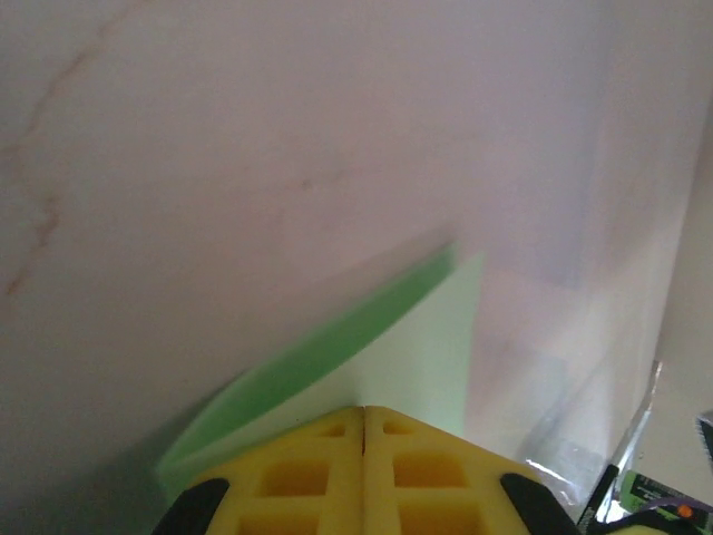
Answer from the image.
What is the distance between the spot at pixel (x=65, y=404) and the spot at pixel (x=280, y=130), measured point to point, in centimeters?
approx. 5.5 cm
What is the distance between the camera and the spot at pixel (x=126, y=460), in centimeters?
approx. 7.1 cm
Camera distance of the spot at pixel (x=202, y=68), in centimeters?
approx. 6.6 cm
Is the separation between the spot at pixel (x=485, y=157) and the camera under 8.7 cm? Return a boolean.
false
